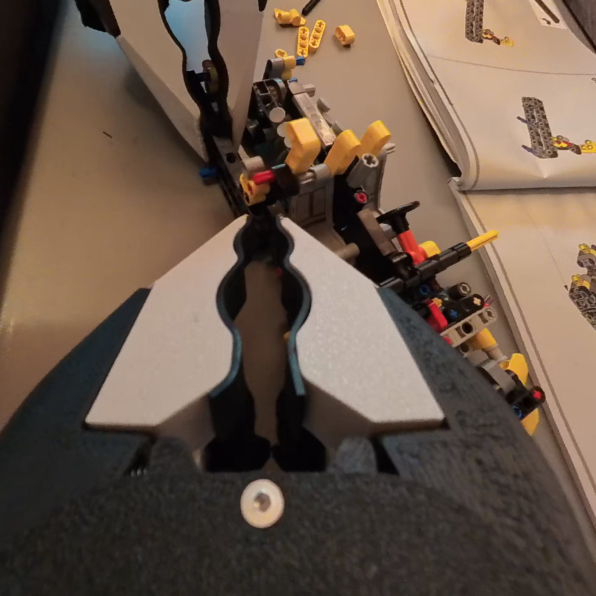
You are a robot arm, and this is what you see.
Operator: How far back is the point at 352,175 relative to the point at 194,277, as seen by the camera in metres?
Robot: around 0.054 meters
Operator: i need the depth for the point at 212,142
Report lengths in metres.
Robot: around 0.169 meters
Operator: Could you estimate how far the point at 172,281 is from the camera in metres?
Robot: around 0.095 meters
